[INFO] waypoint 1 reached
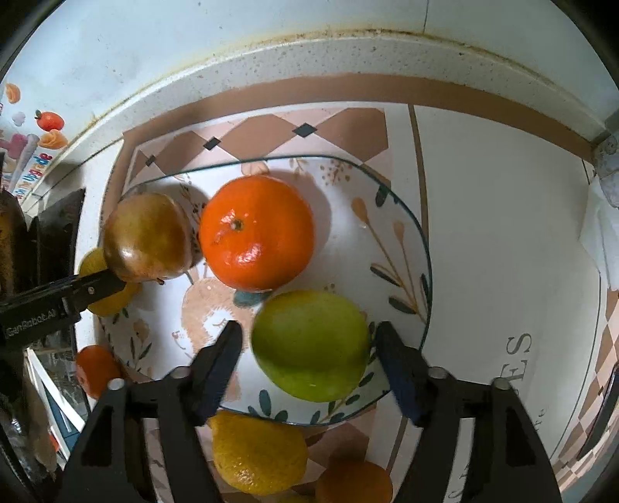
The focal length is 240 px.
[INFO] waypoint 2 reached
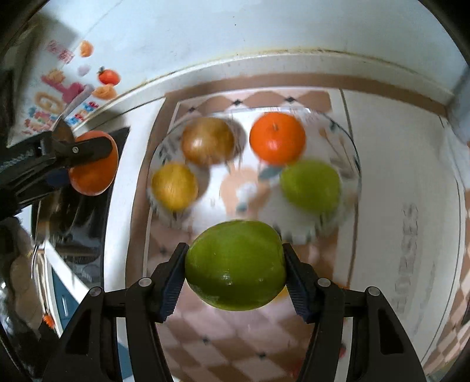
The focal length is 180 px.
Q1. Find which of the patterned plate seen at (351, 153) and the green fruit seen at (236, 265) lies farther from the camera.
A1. The patterned plate

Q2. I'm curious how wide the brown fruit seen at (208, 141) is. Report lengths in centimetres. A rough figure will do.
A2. 6 cm

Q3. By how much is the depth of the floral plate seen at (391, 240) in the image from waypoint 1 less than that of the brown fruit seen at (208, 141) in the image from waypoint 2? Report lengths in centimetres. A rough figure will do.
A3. 6 cm

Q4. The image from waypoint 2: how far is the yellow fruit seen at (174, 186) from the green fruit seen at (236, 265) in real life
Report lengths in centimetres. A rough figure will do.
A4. 13 cm

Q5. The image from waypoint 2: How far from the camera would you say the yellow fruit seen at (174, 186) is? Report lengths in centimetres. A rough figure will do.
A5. 19 cm

